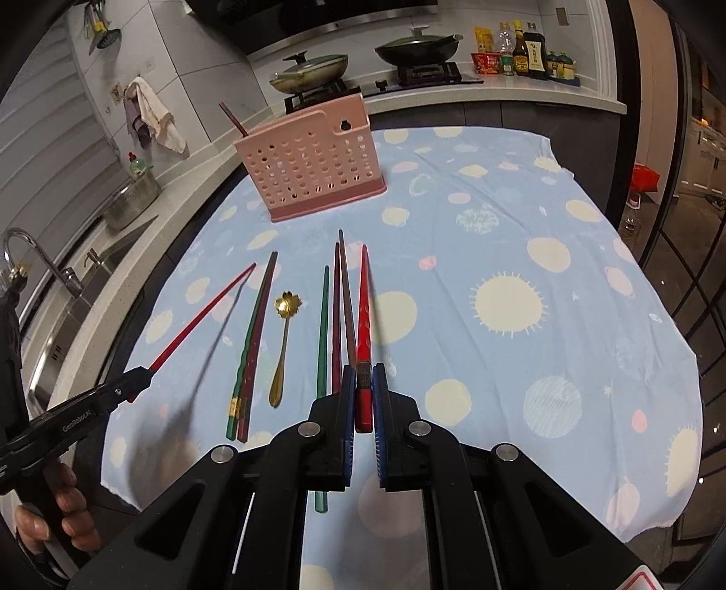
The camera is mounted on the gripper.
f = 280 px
The spot at (136, 417) closer than 500 millimetres to the lens?
Yes.
In three-dimensional space, how far apart are the spot at (597, 212) and the spot at (468, 345)? [millimetres]
277 millimetres.
What's the z-distance of the spot at (597, 212) from the camera? [millimetres]
259 millimetres.
What's the camera depth reading for the spot at (341, 351)? [millimetres]
233 millimetres.
Depth-wise, which is further back, the spot at (392, 336) or the spot at (424, 451)?
The spot at (392, 336).
How far is it from the spot at (136, 417) over to the spot at (341, 351)? [millimetres]
280 millimetres.
